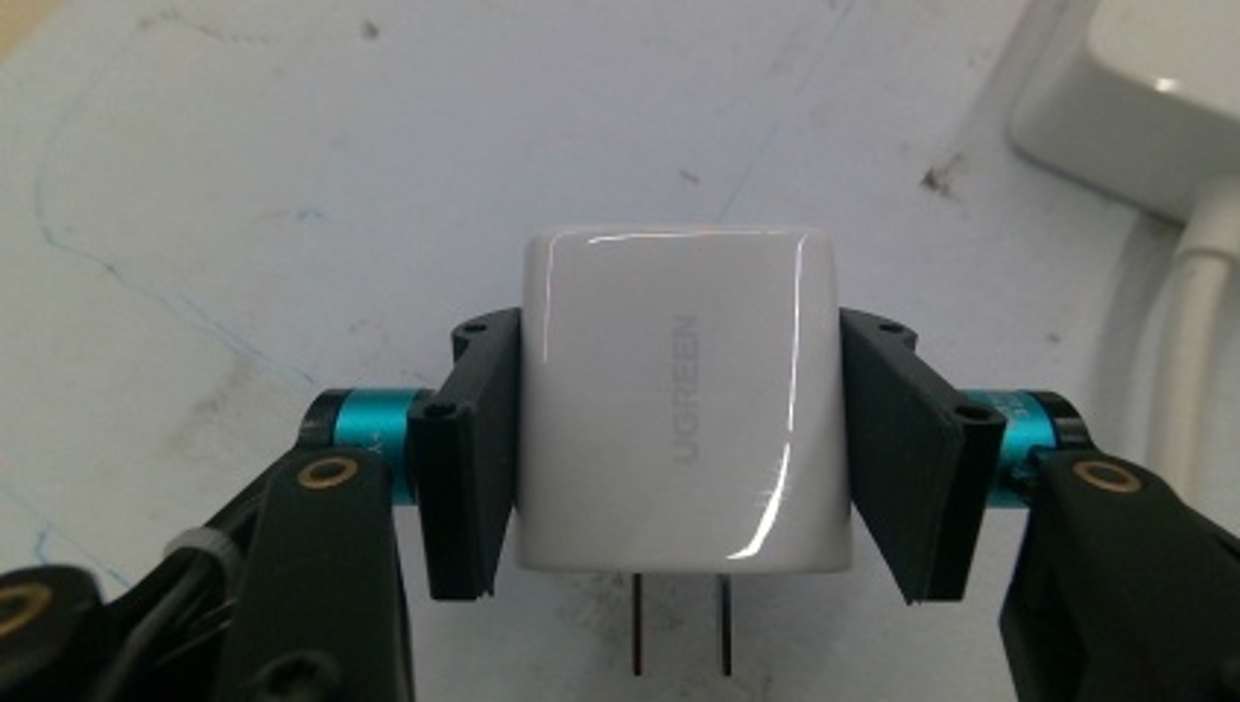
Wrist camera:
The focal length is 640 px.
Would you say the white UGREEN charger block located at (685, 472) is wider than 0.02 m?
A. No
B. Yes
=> B
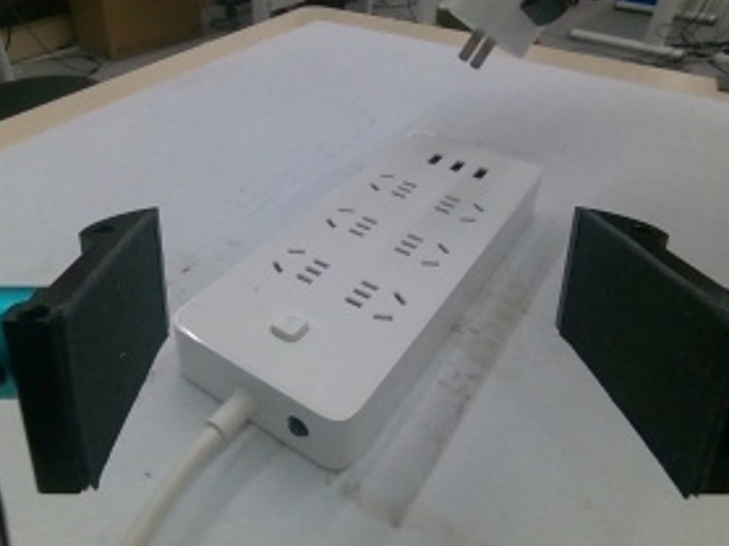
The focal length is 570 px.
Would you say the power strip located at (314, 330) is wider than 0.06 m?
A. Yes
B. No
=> A
